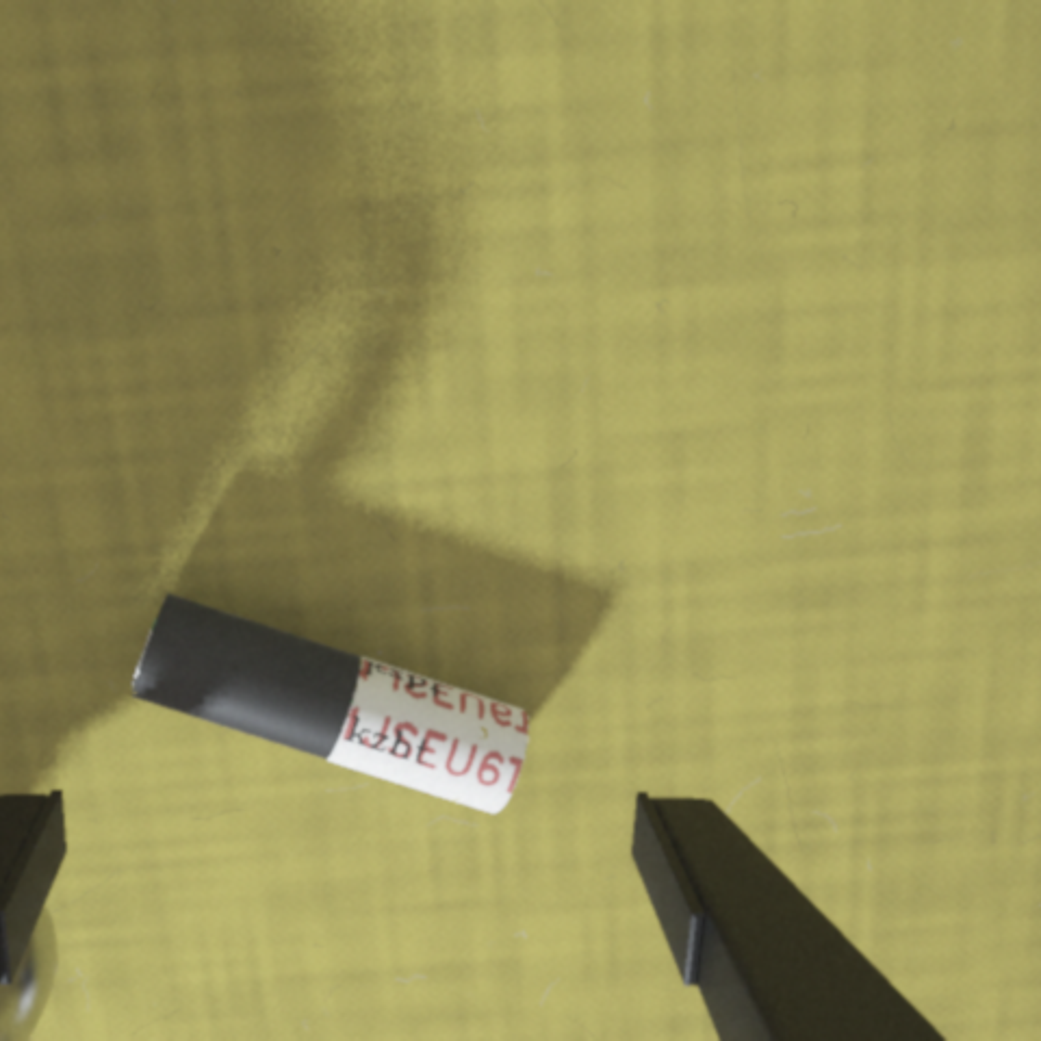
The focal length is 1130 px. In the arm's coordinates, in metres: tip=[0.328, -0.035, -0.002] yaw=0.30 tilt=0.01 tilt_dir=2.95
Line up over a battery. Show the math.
Battery: at (332, 703)
Going straight down, the gripper lands at: (355, 583)
Offset right in the image ≈ -0.003 m
Offset up in the image ≈ -0.015 m
Image right, in the arm's axes = (cos(yaw), sin(yaw)) = (cos(0.30), sin(0.30)) = (0.955, 0.296)
Image up, in the arm's axes = (-sin(yaw), cos(yaw)) = (-0.296, 0.955)
Move = offset right × image right + offset up × image up = -0.003 × (0.955, 0.296) + (-0.015) × (-0.296, 0.955) = (0.002, -0.015) m
New position = tip + move = (0.328, -0.035) + (0.002, -0.015) = (0.330, -0.050) m
Distance to move = √(0.002² + (-0.015)²) = 0.015 m
Lined up to begin with (within 0.02 m)? 0.015 < 0.02, so yes
